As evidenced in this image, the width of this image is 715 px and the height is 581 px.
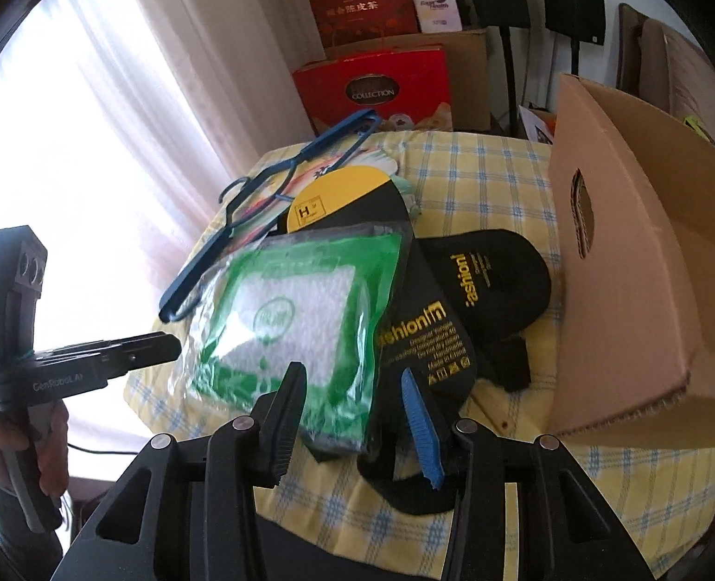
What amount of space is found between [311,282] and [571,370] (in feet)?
0.514

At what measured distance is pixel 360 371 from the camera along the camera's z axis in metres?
0.140

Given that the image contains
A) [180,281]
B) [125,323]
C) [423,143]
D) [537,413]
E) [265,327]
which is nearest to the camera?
[537,413]

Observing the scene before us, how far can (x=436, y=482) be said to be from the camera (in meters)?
0.060

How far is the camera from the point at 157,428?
0.179 metres

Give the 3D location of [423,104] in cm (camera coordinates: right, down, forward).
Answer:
(14.0, -39.2, 50.0)

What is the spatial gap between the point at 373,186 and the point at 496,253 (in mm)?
110

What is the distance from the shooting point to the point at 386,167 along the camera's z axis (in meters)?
0.270

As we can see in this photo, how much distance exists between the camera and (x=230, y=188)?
36.2cm

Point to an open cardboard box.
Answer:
[638, 248]

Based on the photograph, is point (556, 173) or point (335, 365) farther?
point (556, 173)

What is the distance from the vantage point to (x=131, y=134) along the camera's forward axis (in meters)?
0.275

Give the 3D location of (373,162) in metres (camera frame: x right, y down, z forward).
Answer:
(0.018, -0.136, 0.282)

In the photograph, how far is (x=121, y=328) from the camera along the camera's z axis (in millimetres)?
394

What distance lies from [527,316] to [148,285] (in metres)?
0.575

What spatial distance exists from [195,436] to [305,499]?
0.099 metres

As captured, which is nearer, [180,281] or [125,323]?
[180,281]

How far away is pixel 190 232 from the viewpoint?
46.8cm
